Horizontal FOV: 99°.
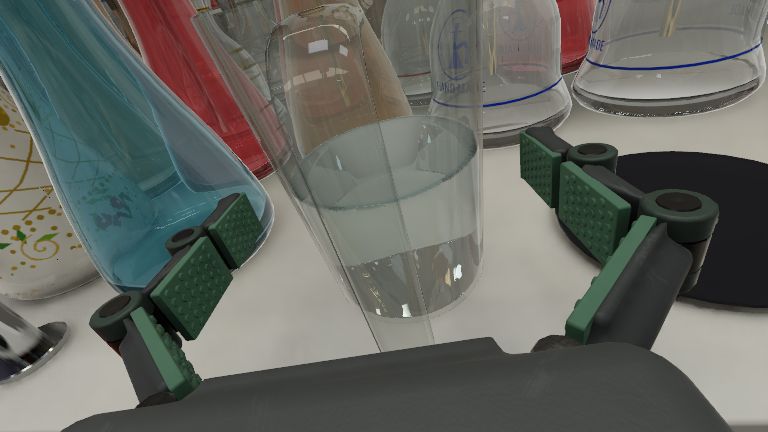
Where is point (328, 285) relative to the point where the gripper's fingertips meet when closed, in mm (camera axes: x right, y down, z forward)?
(-38, 66, 69)

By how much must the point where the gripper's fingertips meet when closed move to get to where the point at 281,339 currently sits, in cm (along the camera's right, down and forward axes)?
(-6.3, 9.4, 4.0)

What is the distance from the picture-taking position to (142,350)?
8.8 centimetres

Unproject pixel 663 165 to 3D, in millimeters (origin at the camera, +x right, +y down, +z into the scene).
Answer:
(213, -39, 253)

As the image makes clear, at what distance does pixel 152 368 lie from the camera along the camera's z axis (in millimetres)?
81

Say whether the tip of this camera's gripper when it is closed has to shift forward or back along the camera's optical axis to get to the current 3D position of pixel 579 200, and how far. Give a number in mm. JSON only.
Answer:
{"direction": "back", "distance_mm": 58}

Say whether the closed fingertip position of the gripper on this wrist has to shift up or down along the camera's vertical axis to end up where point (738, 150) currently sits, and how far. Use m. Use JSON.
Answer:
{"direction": "up", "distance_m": 0.033}

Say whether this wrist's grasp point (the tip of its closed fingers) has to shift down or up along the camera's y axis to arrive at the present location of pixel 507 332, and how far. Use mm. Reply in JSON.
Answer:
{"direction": "down", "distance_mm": 79}

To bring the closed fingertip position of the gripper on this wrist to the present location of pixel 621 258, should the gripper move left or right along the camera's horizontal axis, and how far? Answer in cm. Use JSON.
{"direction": "right", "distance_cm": 5.6}

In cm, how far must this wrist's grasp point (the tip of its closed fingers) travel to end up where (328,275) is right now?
10.6

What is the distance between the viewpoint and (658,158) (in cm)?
25.7

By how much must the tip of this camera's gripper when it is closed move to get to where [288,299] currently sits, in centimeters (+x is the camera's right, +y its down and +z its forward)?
(-6.6, 7.6, 6.7)

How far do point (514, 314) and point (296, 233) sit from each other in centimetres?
19.6

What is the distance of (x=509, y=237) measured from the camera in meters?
0.23

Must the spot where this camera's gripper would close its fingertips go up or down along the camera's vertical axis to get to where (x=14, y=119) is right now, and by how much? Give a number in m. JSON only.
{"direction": "up", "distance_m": 0.065}

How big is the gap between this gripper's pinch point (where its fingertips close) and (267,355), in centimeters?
12.7

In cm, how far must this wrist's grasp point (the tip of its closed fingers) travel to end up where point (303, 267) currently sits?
12.4

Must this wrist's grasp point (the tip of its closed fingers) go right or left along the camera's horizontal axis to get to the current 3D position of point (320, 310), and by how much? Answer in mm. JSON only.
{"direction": "left", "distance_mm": 41}

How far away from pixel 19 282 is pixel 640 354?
43.3cm
